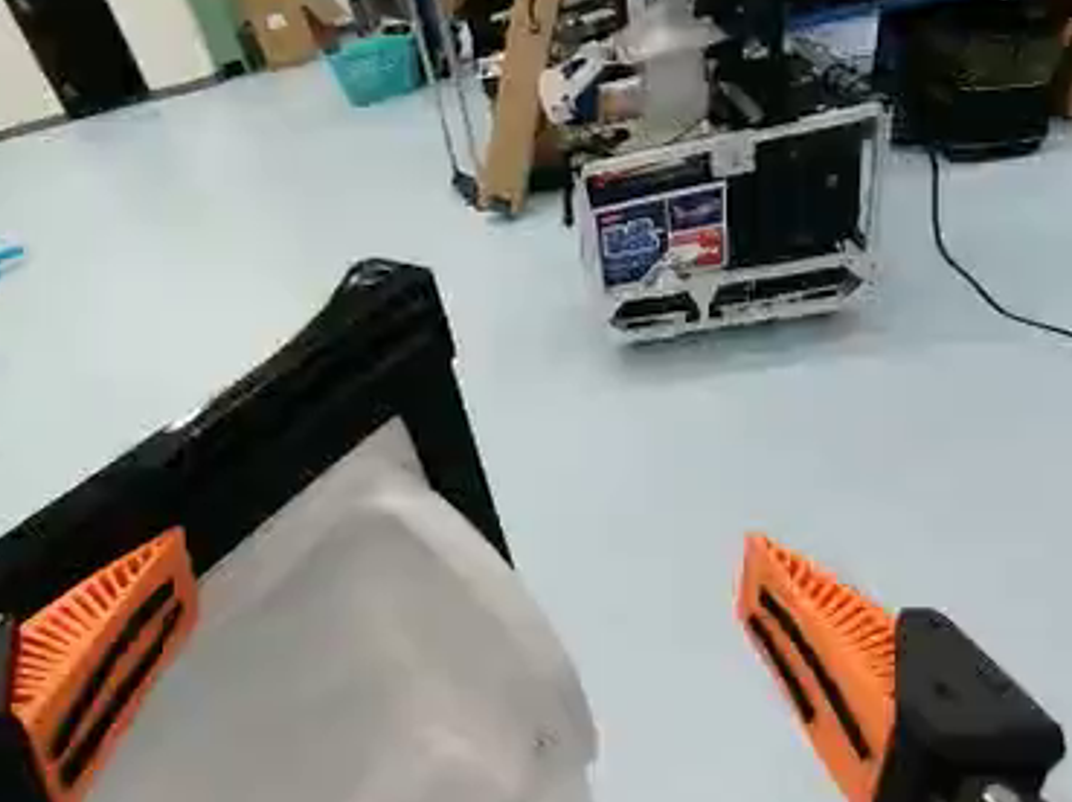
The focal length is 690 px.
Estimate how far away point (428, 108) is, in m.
3.912
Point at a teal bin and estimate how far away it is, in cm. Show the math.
Pixel: (373, 68)
Edges: (339, 80), (416, 56)
Span in pixels = sqrt((416 - 339)**2 + (80 - 56)**2) = 81 px
True span ~ 49.8 cm
Depth = focal length * true span / span in pixels = 690 * 49.8 / 81 = 424.2 cm
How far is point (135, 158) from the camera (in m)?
4.742
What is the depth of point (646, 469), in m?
1.291
